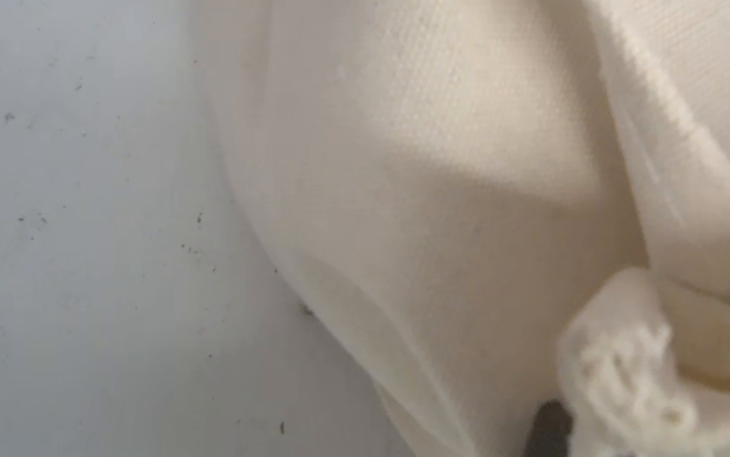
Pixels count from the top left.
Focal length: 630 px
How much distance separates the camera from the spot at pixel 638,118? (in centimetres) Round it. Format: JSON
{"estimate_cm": 8}
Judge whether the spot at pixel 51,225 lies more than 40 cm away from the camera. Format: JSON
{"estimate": false}
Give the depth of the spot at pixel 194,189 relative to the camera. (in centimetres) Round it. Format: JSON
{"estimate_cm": 19}
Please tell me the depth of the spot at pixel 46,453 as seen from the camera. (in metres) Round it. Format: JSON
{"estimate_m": 0.17}
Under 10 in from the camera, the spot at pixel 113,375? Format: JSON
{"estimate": true}
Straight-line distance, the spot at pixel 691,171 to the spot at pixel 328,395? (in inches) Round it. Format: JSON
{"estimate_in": 5}
